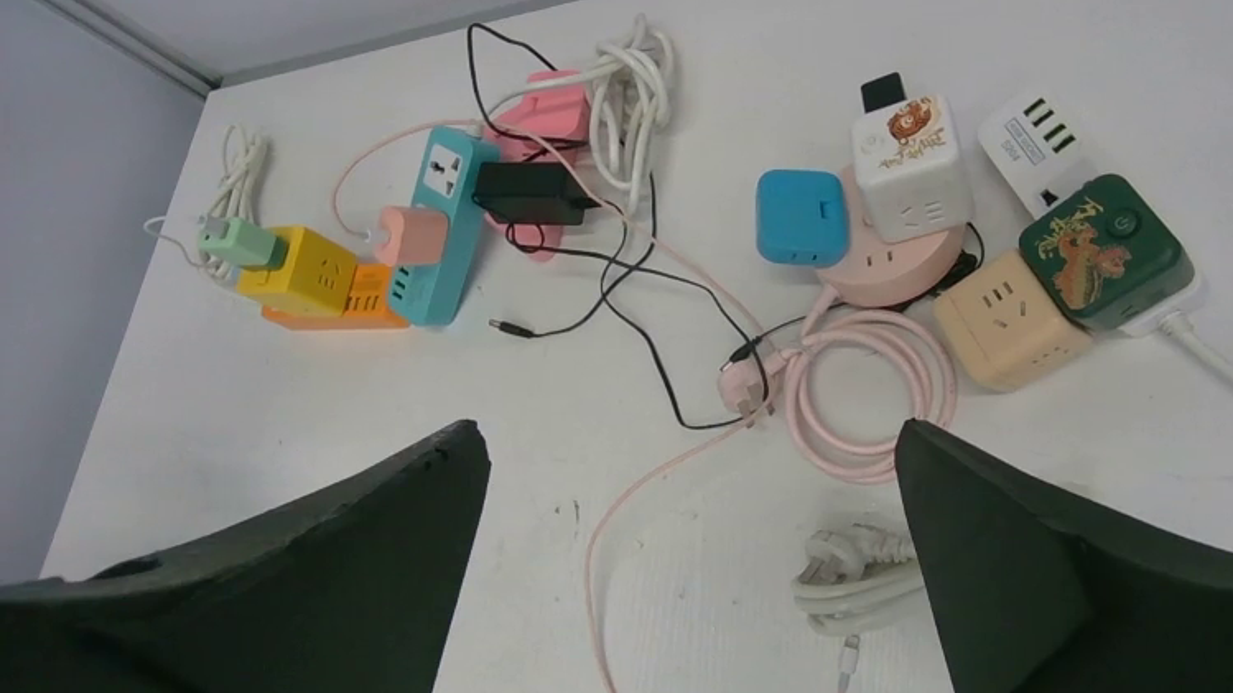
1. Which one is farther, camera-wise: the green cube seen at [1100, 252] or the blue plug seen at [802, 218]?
The blue plug
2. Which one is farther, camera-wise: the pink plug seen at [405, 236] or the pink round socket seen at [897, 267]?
The pink plug
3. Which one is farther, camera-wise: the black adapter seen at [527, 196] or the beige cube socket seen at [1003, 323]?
The black adapter
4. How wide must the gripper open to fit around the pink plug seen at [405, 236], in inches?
1.7 in
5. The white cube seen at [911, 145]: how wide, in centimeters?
5.5 cm
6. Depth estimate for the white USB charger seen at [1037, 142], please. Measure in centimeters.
41.7 cm
